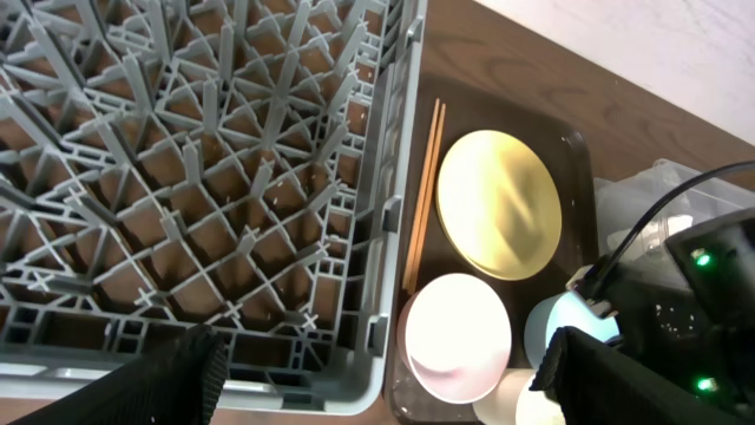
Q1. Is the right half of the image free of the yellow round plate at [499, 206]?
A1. No.

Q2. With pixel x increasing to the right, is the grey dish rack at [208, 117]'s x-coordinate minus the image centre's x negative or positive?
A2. Negative.

